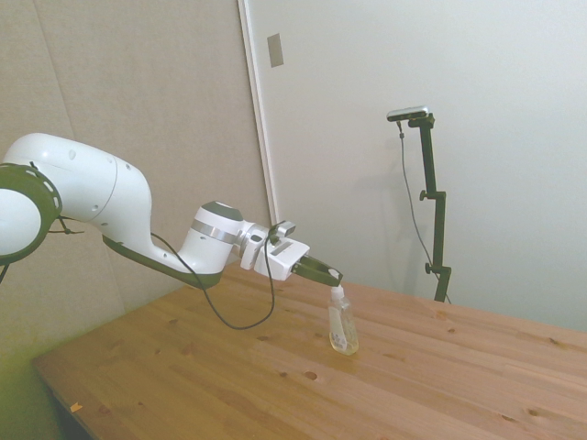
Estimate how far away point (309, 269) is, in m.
0.768
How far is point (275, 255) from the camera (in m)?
0.754
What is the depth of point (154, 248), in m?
0.635
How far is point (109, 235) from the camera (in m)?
0.575
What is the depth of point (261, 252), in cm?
73.0
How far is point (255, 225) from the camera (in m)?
0.816
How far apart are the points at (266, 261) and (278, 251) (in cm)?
6.9
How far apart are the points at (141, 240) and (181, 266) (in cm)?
10.7
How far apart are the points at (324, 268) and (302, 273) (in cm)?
6.5
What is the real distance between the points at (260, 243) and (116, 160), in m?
0.317
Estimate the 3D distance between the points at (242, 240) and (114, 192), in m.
0.320
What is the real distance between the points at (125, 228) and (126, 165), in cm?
9.8
